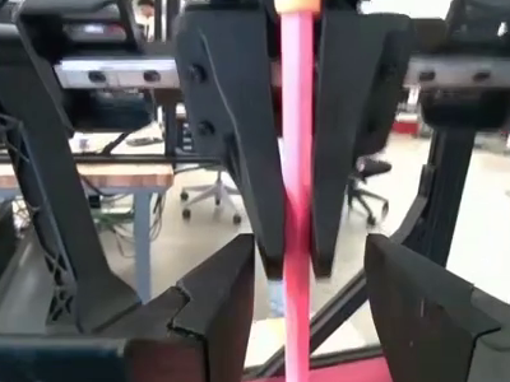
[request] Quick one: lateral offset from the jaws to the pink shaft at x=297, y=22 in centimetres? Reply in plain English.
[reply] Just about 0.5 centimeters to the left.
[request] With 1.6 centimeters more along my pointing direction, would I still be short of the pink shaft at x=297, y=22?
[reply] yep
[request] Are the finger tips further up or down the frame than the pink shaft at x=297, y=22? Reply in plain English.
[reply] In the frame, the finger tips appear further down.
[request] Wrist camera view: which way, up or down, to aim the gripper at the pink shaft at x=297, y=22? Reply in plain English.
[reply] Up, as the camera sees it.
